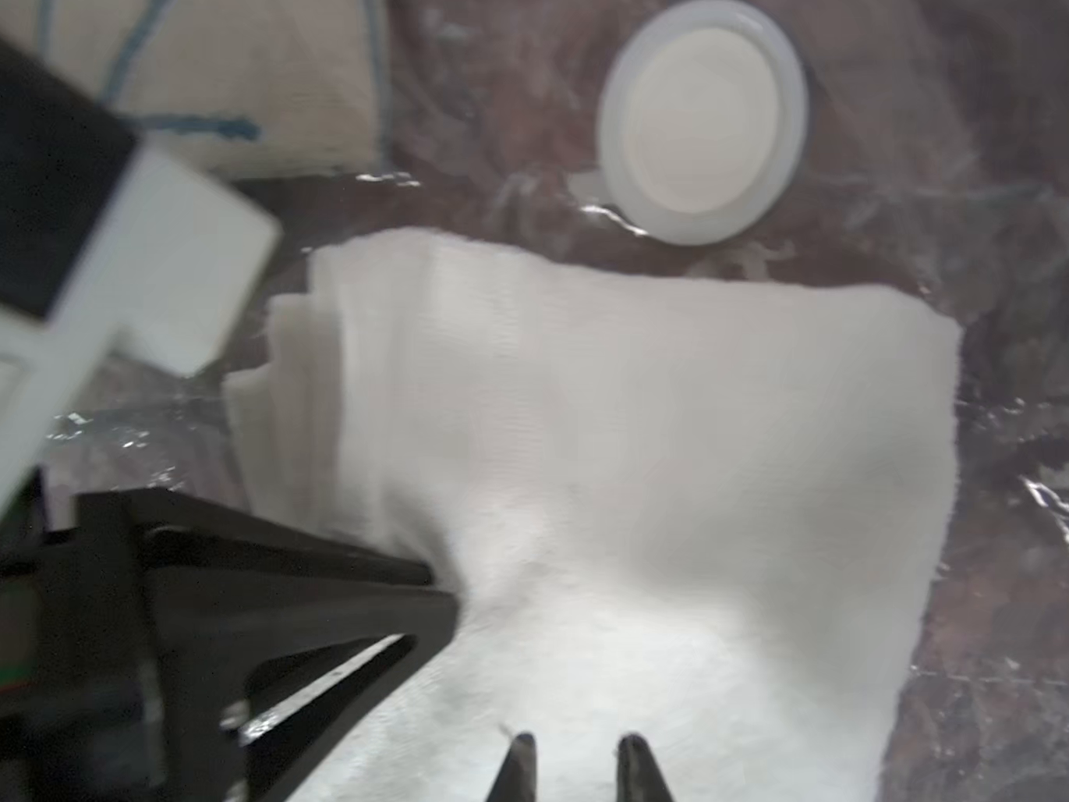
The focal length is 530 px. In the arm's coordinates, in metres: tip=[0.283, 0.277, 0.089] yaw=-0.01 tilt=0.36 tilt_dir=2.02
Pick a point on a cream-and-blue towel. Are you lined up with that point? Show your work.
Cream-and-blue towel: at (252, 73)
Where the gripper would land: (624, 578)
Offset right in the picture ~ -0.127 m
Offset up in the picture ~ 0.156 m
Picture right, in the arm's axes = (cos(yaw), sin(yaw)) = (cos(-0.01), sin(-0.01)) = (1.000, -0.010)
Picture up, in the arm's axes = (-sin(yaw), cos(yaw)) = (0.010, 1.000)
Move = offset right * picture right + offset up * picture up = -0.127 * (1.000, -0.010) + 0.156 * (0.010, 1.000) = (-0.125, 0.157) m
Target = tip + move = (0.283, 0.277) + (-0.125, 0.157) = (0.158, 0.434) m
Distance to move = sqrt((-0.125)**2 + 0.157**2) = 0.201 m
Lined up (within 0.02 m)? 0.201 >= 0.02, so no
